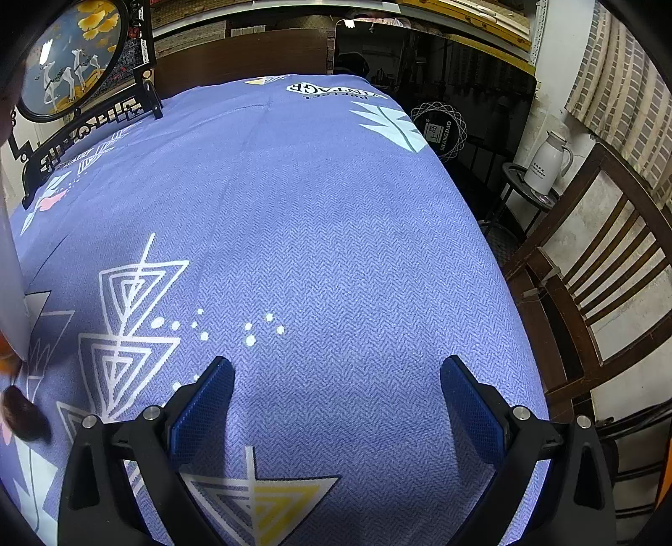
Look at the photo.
Which of these is closer to the viewer: pixel (x=377, y=210) or pixel (x=482, y=96)?
[A] pixel (x=377, y=210) [B] pixel (x=482, y=96)
A
depth of pixel (x=208, y=314)
[A] 12 cm [B] 26 cm [C] 54 cm [D] 6 cm
A
I'd like the distance from the camera to pixel (x=181, y=420).
[A] 18 cm [B] 4 cm [C] 11 cm [D] 6 cm
D
Pixel (x=421, y=339) or pixel (x=431, y=488), which one's closer?
[A] pixel (x=431, y=488) [B] pixel (x=421, y=339)
A
What's the distance from my viewpoint to pixel (x=289, y=439)?
[A] 5 cm [B] 33 cm [C] 9 cm [D] 17 cm
C
